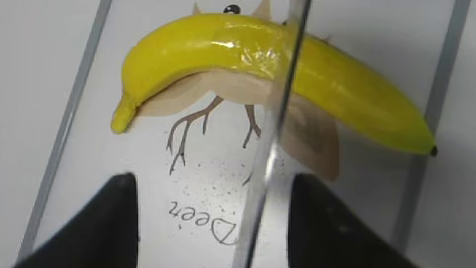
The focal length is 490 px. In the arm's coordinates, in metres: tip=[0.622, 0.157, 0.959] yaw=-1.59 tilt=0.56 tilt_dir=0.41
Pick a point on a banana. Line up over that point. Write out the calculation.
Banana: pixel (211, 49)
Spot straight below the gripper: (283, 177)
Offset right in the image ≈ -0.035 m
Offset up in the image ≈ 0.071 m
Image right, in the arm's axes = (cos(yaw), sin(yaw)) = (cos(-1.59), sin(-1.59)) = (-0.019, -1.000)
Image up, in the arm's axes = (-sin(yaw), cos(yaw)) = (1.000, -0.019)
Move = offset right × image right + offset up × image up = -0.035 × (-0.019, -1.000) + 0.071 × (1.000, -0.019) = (0.072, 0.034) m
Target = tip + move = (0.622, 0.157) + (0.072, 0.034) = (0.694, 0.191) m
Length of the move = √(0.072² + 0.034²) = 0.080 m
Lined up before moving (within 0.02 m)? 0.080 ≥ 0.02, so no
